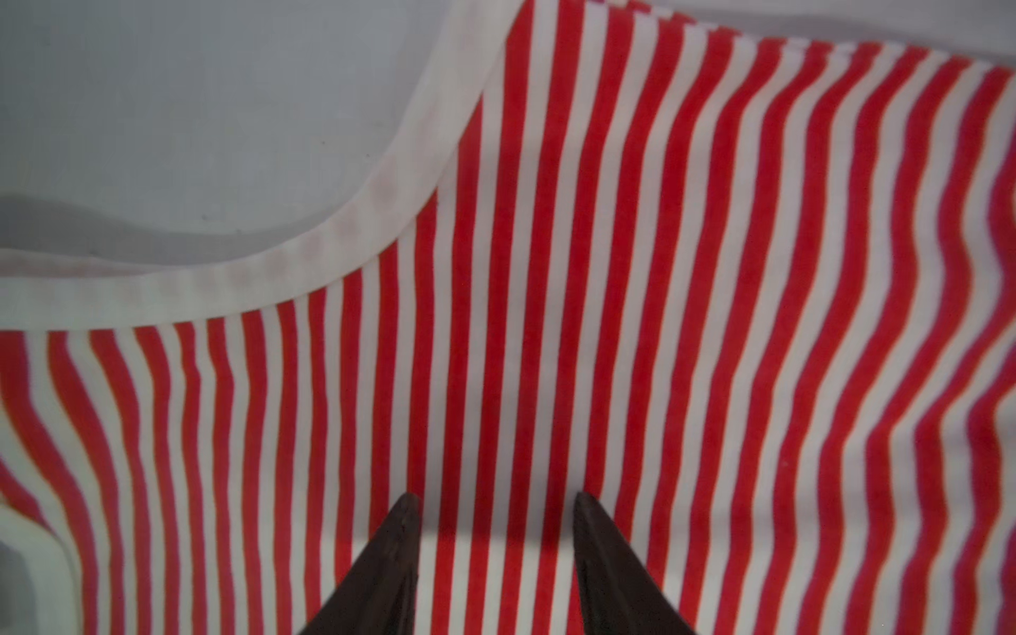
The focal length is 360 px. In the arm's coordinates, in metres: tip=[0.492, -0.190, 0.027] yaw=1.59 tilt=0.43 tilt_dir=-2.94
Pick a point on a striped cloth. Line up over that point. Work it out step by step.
Striped cloth: pixel (686, 307)
Spot straight below the gripper: (497, 514)
Gap right in the image ~ 0.047 m
Gap up in the image ~ 0.052 m
Image right, in the arm's axes = (cos(yaw), sin(yaw)) = (cos(1.59), sin(1.59)) = (-0.019, 1.000)
Image up, in the arm's axes = (-sin(yaw), cos(yaw)) = (-1.000, -0.019)
Move = gap right * image right + gap up * image up = 0.047 * (-0.019, 1.000) + 0.052 * (-1.000, -0.019) = (-0.053, 0.046) m
Goal = tip + move = (0.492, -0.190) + (-0.053, 0.046) = (0.439, -0.144) m
Distance to move = sqrt((-0.053)**2 + 0.046**2) = 0.070 m
Lined up already (within 0.02 m)? 0.070 >= 0.02, so no
